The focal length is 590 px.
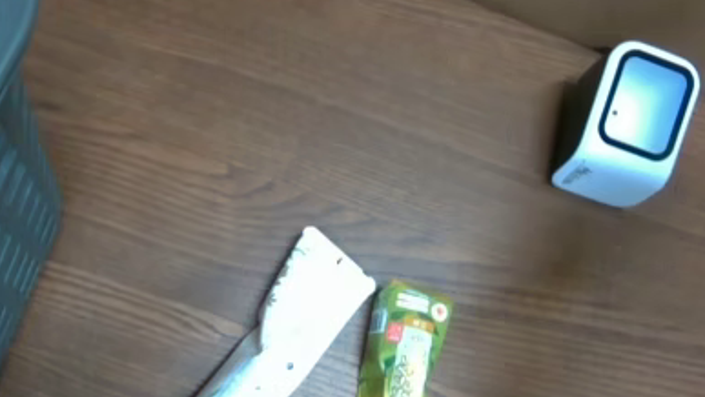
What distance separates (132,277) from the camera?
1.498 ft

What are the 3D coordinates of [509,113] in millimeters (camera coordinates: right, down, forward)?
(150, -80, 579)

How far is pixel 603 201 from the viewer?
56.6cm

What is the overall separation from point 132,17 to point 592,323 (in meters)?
0.492

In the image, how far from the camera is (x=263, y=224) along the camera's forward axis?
0.493 meters

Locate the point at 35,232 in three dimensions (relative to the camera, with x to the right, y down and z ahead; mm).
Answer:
(-203, 22, 370)

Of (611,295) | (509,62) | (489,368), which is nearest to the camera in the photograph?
(489,368)

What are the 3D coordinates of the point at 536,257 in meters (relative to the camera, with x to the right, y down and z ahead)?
(0.166, 0.054, 0.539)

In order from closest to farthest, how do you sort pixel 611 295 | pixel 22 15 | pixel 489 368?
pixel 22 15 < pixel 489 368 < pixel 611 295

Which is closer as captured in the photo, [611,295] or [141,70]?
[141,70]

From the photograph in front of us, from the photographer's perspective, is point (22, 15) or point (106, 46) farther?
point (106, 46)

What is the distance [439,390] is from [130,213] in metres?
0.291

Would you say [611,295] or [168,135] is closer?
[168,135]

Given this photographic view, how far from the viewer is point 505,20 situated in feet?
2.005

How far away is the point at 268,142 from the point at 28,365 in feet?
0.845

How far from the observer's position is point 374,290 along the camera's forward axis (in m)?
0.497

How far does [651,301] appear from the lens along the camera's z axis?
55.2cm

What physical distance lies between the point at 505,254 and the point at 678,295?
0.177 metres

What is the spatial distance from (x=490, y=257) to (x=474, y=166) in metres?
0.086

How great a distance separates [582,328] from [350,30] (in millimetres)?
346

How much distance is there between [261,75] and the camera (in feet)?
1.752

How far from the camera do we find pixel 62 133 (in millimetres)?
479

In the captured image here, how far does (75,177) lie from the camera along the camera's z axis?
47.1cm
